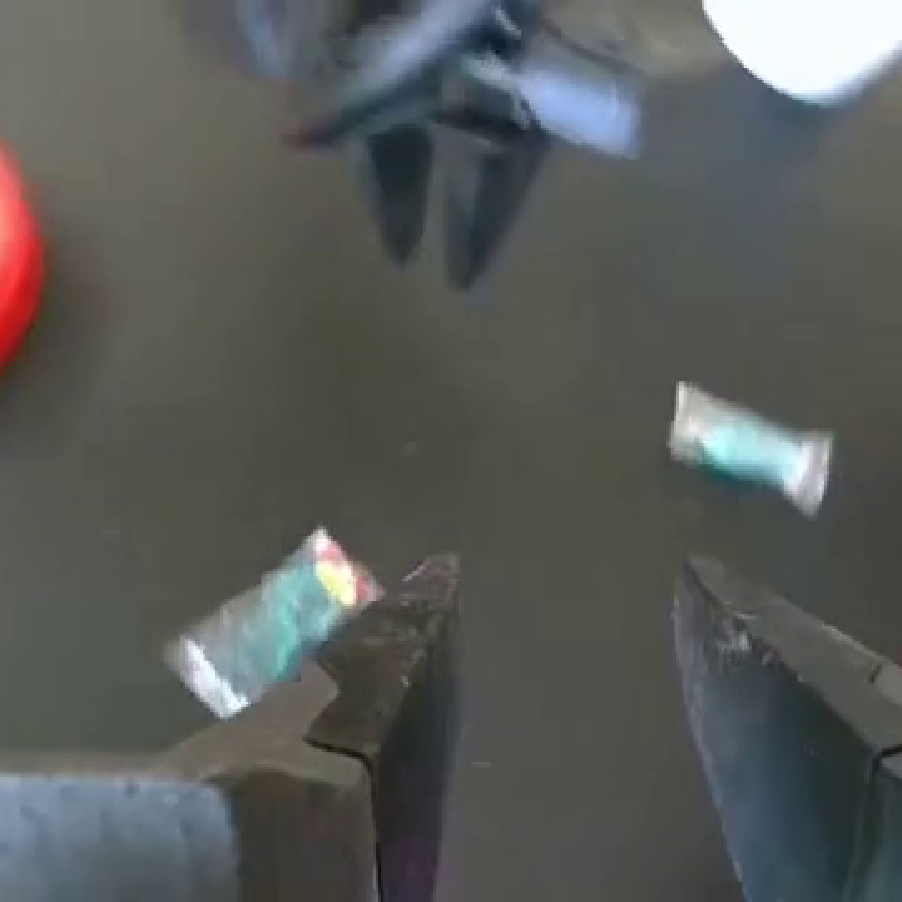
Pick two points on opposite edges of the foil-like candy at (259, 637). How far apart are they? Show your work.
Physical span ~ 7.5 cm
Edges: (192, 690), (356, 562)
Span in the image = sqrt((356 - 192)**2 + (690 - 562)**2) = 208 px
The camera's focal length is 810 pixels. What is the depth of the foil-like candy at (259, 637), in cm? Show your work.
Distance = focal length * physical span / span in the image = 810 * 7.5 / 208 = 29.2 cm
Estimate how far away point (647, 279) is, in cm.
41.1
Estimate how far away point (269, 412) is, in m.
0.336
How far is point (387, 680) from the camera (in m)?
0.069
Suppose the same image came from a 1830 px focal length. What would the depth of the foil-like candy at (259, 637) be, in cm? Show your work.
Distance = focal length * physical span / span in the image = 1830 * 7.5 / 208 = 66.0 cm
